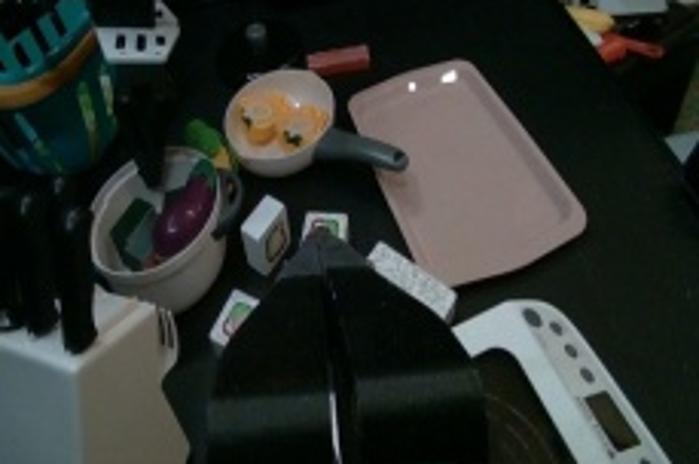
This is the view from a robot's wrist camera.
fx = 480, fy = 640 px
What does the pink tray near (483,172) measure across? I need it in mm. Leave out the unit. 137
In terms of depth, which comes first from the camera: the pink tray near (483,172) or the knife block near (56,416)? knife block
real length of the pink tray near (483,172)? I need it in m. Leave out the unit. 0.203
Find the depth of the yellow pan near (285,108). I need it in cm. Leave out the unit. 49.8
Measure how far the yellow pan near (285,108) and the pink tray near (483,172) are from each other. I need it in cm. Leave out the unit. 20.1
